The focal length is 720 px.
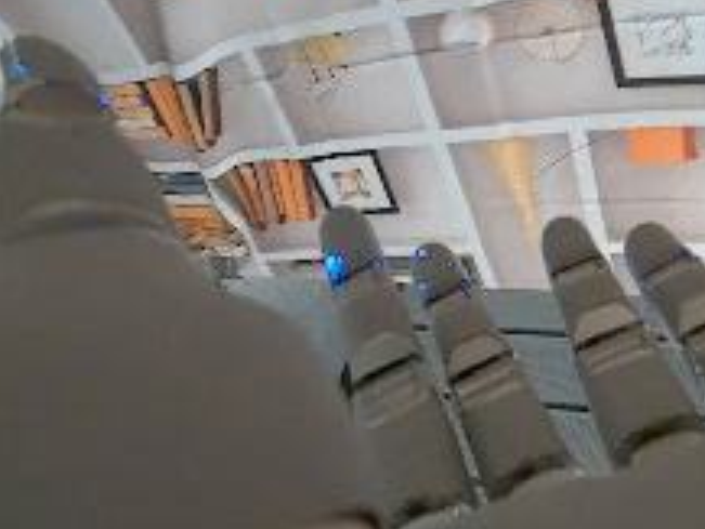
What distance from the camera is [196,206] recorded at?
3.552 feet

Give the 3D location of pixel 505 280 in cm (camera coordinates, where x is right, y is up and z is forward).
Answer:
(19.9, -2.0, 90.8)

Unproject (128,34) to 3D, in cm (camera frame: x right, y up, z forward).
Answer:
(-25.0, 24.1, 88.9)

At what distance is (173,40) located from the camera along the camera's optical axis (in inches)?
33.64

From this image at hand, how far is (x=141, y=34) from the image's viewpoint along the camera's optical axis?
879mm

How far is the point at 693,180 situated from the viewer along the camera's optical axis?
0.683 metres

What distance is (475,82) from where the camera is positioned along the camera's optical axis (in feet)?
2.367

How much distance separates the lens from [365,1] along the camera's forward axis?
71.4cm

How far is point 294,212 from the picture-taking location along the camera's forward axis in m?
0.996

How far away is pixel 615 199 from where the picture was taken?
0.742 meters

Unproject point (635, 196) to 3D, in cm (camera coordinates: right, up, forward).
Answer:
(29.8, 6.5, 72.8)

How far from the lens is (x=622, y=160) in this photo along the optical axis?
2.321ft
